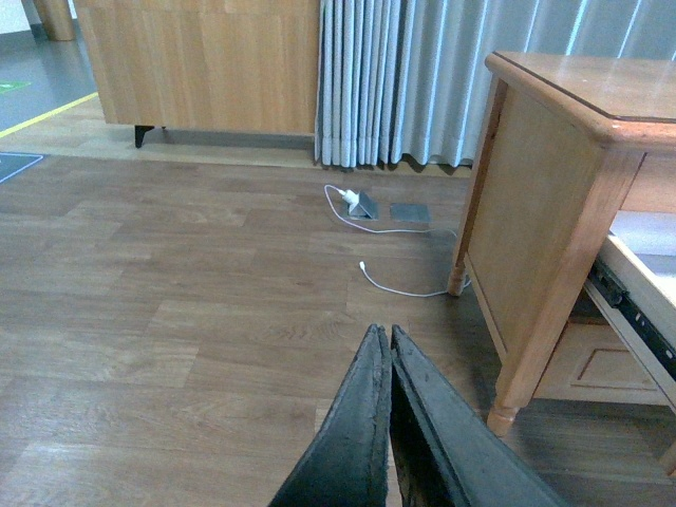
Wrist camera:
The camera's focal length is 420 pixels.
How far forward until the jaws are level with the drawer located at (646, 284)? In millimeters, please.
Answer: 251 millimeters.
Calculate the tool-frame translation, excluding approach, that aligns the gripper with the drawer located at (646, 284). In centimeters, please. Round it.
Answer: Right: 28 centimeters, down: 15 centimeters.
